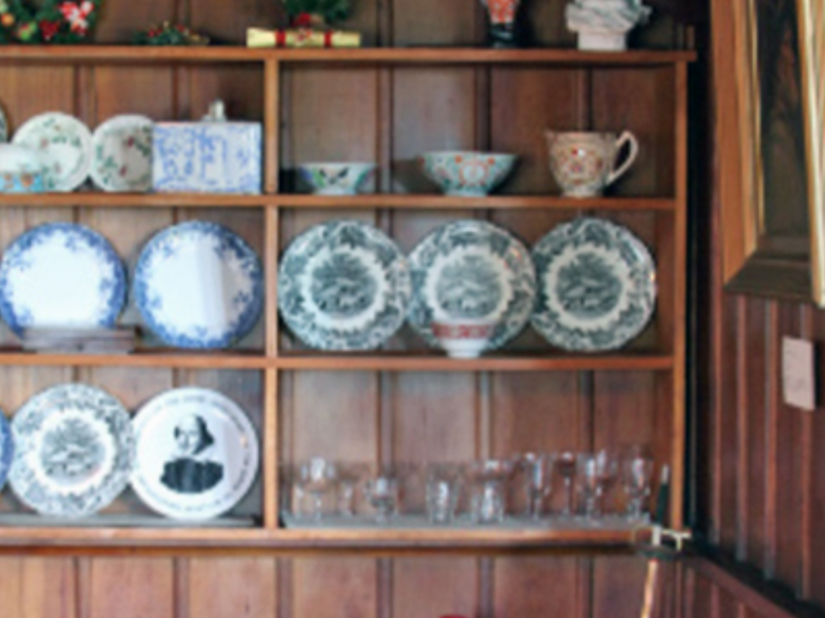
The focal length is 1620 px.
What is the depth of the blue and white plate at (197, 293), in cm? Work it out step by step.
Edges: (131, 284), (263, 284)
True span ≈ 28.4 cm
Span in pixels = 263 − 131 = 132 px
Depth = focal length × true span ÷ span in pixels = 1620 × 28.4 ÷ 132 = 348.5 cm
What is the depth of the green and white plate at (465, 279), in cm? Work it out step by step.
Edges: (472, 219), (472, 354)
True span ≈ 29.1 cm
Span in pixels = 354 − 219 = 135 px
Depth = focal length × true span ÷ span in pixels = 1620 × 29.1 ÷ 135 = 349.2 cm
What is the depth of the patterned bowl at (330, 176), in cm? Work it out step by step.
Edges: (295, 174), (373, 174)
True span ≈ 16.2 cm
Span in pixels = 373 − 295 = 78 px
Depth = focal length × true span ÷ span in pixels = 1620 × 16.2 ÷ 78 = 336.5 cm
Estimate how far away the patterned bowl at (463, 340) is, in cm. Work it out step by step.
Edges: (431, 329), (494, 330)
True span ≈ 13.2 cm
Span in pixels = √((494 − 431)² + (330 − 329)²) = 63 px
Depth = focal length × true span ÷ span in pixels = 1620 × 13.2 ÷ 63 = 339.4 cm
